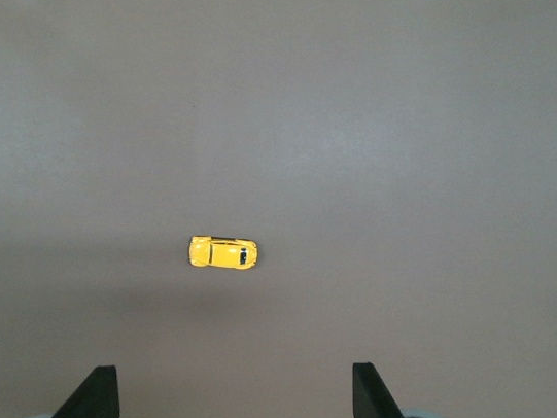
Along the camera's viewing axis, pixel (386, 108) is 24.8 in out.
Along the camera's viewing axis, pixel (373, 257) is 25.3 in out.
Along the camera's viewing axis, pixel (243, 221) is 25.2 in out.
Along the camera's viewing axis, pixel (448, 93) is 24.8 in out.
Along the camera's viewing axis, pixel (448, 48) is 24.6 in out.
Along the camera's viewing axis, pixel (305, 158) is 24.9 in out.
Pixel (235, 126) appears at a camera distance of 24.7 in.
